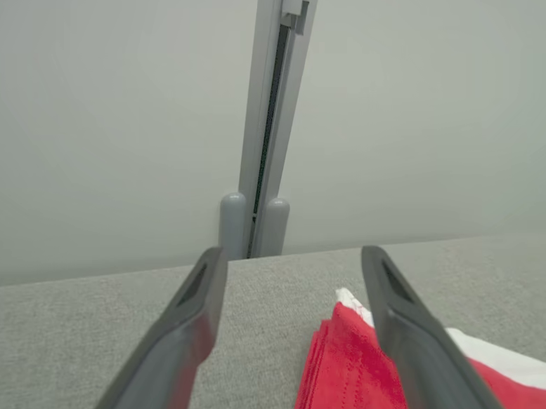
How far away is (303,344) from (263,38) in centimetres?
37.0

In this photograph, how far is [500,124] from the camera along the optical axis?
22.96 inches

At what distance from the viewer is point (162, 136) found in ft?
1.51

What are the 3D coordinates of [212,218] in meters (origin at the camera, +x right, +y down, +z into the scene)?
(-0.095, 0.023, 0.556)

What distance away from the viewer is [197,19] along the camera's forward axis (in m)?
0.40

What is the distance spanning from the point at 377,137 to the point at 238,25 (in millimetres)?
253

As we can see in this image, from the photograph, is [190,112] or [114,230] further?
[114,230]

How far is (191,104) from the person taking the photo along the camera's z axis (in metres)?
0.45

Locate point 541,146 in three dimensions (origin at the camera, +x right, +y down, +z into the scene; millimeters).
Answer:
(534, -117, 645)

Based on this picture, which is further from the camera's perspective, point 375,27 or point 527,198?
point 527,198

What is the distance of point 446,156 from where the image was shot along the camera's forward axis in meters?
0.59

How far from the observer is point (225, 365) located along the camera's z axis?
0.17 metres

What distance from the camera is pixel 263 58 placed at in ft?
1.45

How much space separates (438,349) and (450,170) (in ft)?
2.08

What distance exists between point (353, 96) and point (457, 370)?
1.539ft

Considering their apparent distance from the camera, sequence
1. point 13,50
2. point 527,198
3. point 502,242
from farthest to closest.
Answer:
point 527,198 → point 13,50 → point 502,242

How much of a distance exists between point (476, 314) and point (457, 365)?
19.3 cm

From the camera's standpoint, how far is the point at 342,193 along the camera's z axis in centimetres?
58.0

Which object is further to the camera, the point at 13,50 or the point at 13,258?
the point at 13,258

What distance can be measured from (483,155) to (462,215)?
144 mm

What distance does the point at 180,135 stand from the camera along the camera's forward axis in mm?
466

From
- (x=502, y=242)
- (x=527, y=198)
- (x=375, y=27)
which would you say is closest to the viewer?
(x=502, y=242)

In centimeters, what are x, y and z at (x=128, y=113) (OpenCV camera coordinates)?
(-17.1, -10.9, 43.5)
